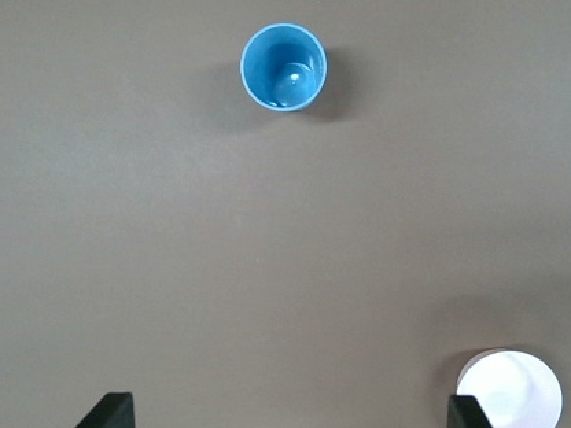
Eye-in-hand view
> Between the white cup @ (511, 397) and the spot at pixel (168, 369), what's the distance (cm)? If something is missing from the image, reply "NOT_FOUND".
Approximately 41cm.
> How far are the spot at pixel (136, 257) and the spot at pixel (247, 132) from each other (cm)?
Approximately 20cm.
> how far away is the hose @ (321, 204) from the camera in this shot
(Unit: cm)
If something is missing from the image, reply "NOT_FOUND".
NOT_FOUND
